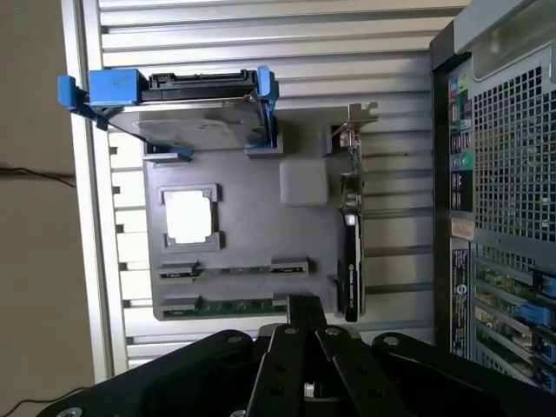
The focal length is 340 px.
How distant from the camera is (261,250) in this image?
345 mm

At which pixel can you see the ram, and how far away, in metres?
[235,306], 0.339 metres

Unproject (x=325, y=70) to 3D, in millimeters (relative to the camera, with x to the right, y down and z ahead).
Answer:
(49, -145, 349)

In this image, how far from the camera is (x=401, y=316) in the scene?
1.193 ft

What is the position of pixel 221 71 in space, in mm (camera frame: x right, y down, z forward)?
(-57, -144, 349)

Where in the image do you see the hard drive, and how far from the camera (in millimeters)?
[188,117], 213 millimeters

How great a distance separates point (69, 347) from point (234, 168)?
1.201 meters

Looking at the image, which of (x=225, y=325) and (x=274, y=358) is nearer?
(x=274, y=358)

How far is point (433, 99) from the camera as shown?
1.074ft

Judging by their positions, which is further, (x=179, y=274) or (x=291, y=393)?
(x=179, y=274)

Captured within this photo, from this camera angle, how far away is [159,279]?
0.322m

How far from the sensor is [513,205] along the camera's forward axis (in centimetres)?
24.5

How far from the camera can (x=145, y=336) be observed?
362 mm

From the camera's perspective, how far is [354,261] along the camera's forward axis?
0.891 ft

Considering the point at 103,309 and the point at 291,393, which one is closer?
the point at 291,393

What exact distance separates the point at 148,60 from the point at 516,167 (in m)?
0.342

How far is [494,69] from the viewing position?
258 mm

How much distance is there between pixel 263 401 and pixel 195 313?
27.7cm

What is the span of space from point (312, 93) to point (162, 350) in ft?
1.025
